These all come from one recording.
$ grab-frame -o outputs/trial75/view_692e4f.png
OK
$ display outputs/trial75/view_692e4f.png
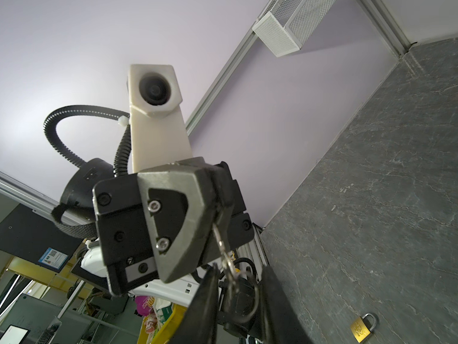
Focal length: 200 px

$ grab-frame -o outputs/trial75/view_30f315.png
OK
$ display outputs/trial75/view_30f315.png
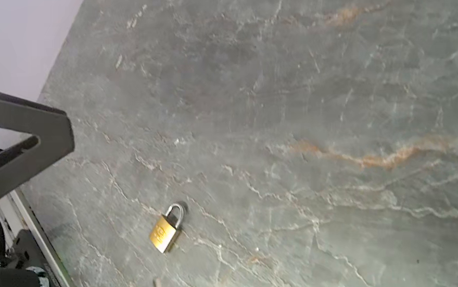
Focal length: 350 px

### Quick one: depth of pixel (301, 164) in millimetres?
Approximately 273 millimetres.

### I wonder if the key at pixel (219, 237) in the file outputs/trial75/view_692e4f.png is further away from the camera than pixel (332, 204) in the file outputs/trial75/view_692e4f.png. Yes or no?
No.

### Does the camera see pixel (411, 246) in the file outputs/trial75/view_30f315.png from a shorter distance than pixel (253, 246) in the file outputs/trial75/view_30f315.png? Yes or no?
Yes.

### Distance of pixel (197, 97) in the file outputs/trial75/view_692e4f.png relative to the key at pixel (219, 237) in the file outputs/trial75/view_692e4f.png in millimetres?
Approximately 567 millimetres.

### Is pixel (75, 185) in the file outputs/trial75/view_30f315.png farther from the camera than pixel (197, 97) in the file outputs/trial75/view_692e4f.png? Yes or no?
No.

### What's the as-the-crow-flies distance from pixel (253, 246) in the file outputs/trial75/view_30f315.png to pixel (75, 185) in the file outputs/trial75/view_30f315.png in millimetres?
Approximately 264 millimetres.

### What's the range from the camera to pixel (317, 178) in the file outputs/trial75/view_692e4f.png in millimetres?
Approximately 595 millimetres.

